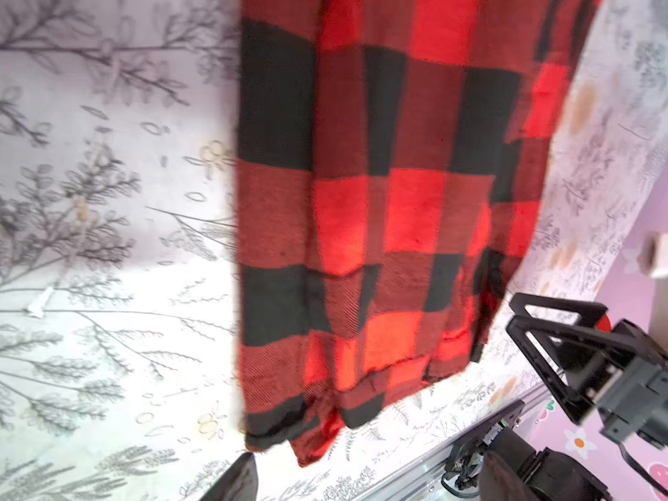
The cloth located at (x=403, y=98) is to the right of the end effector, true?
Yes.
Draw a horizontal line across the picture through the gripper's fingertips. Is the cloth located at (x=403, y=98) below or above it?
In the picture, the cloth located at (x=403, y=98) is above the gripper's fingertips.
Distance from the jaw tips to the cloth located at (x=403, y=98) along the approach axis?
Along the tool axis, the cloth located at (x=403, y=98) sits beyond the tool tip by 8.7 cm.
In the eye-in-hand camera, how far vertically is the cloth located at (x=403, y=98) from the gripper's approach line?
According to the wrist camera, the cloth located at (x=403, y=98) sits relative to the claw's center line at 9.6 cm up.
